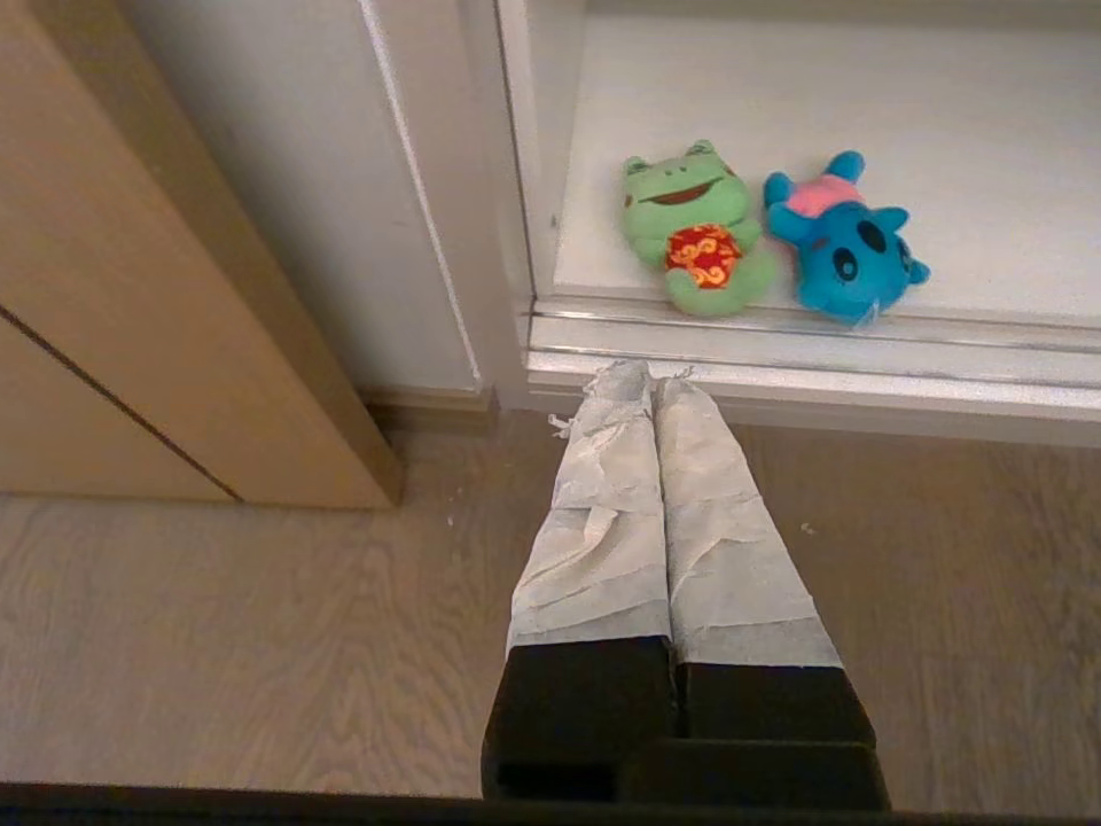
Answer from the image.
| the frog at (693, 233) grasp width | 11.8cm |
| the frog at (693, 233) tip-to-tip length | 17.0cm |
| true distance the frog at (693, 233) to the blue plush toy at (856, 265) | 15.4cm |
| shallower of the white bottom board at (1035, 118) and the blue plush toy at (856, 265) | The blue plush toy |
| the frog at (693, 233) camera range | 71.9cm |
